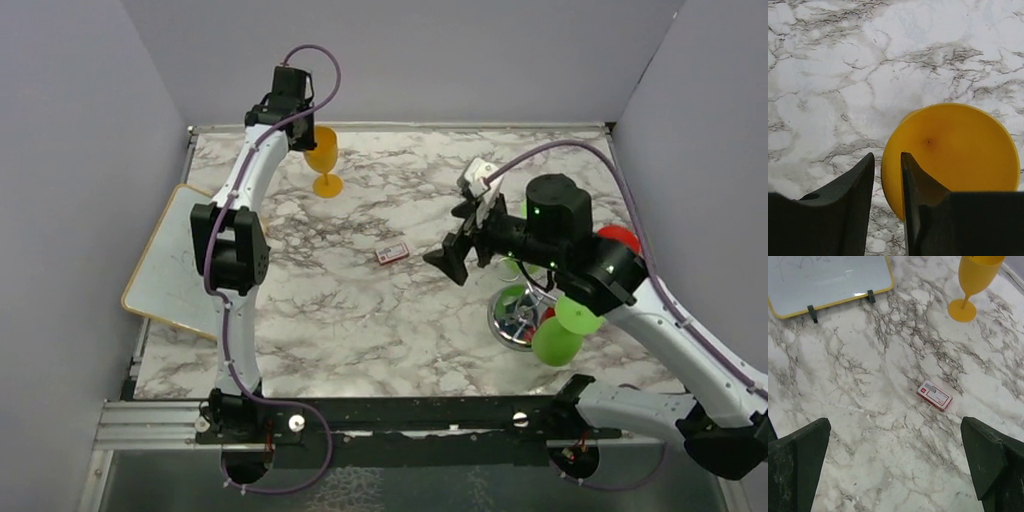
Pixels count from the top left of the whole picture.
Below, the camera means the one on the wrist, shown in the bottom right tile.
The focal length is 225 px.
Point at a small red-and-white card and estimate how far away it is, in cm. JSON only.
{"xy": [935, 396], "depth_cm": 47.6}
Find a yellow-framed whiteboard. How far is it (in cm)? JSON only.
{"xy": [819, 279], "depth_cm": 51.7}
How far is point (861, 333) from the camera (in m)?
0.539
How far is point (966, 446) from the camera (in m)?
0.140
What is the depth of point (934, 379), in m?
0.505
